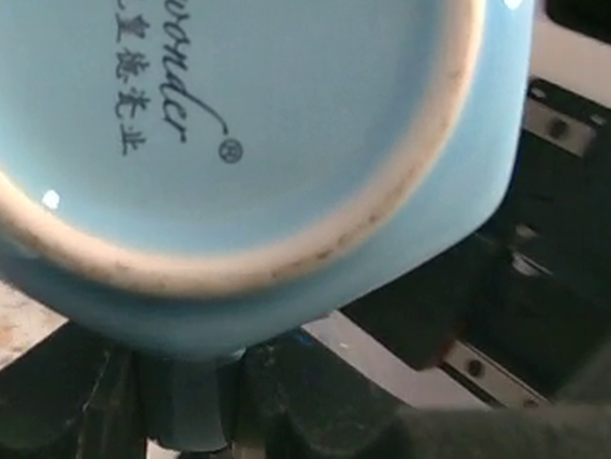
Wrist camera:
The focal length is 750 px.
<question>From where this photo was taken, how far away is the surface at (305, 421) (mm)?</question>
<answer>73 millimetres</answer>
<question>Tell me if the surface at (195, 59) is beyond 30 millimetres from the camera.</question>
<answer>yes</answer>
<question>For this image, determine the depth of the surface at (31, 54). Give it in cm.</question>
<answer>7.9 centimetres</answer>
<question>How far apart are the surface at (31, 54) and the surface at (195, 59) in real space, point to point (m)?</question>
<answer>0.018 metres</answer>
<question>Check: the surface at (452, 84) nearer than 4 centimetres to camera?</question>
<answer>no</answer>
